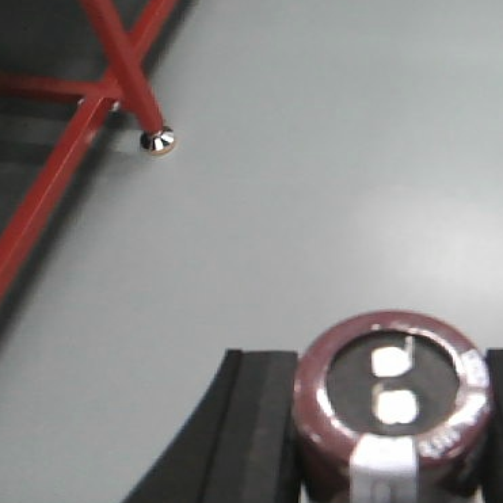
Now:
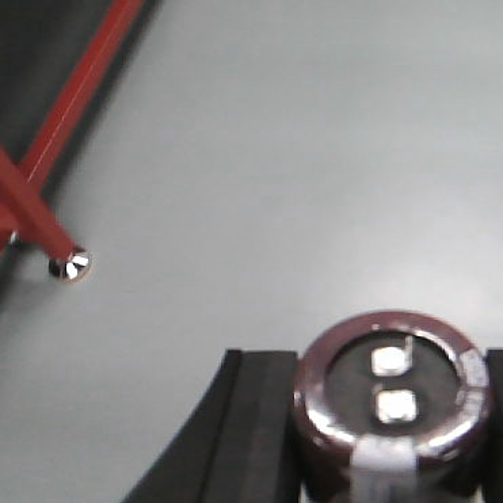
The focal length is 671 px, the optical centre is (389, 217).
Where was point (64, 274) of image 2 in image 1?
[152, 147]
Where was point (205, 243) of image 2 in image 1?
[275, 128]
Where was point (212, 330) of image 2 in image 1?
[282, 197]
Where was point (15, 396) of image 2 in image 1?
[113, 242]
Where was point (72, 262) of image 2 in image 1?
[160, 138]
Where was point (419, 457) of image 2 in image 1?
moved
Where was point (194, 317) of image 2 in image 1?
[267, 187]
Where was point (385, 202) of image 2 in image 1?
[437, 100]
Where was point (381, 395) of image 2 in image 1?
moved
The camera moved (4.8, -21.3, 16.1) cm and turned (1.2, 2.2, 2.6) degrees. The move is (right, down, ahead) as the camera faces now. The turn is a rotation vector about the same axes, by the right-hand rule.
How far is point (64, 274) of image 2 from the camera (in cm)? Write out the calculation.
Match in image 1: (152, 147)
Lens distortion: small
Corrected for the turn = (152, 147) rotated by (-1.2, -2.2, -2.6) degrees = (120, 172)
Disparity in y = 172 - 274 = -102 px
Pixels from centre = 172 - 217 = -45 px
Depth = (focal length * move down - pixels from centre * move ahead) / disparity = (671 * (-21.3) - (-45) * 16.1) / (-102) = (-14292.3 - (-724.5)) / (-102) = -13567.8 / (-102) = 133.0 cm
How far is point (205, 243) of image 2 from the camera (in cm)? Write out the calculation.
Match in image 1: (275, 128)
Lens distortion: small
Corrected for the turn = (275, 128) rotated by (-1.2, -2.2, -2.6) degrees = (245, 148)
Disparity in y = 148 - 243 = -95 px
Pixels from centre = 148 - 217 = -69 px
Depth = (focal length * move down - pixels from centre * move ahead) / disparity = (671 * (-21.3) - (-69) * 16.1) / (-95) = (-14292.3 - (-1110.9)) / (-95) = -13181.4 / (-95) = 138.8 cm
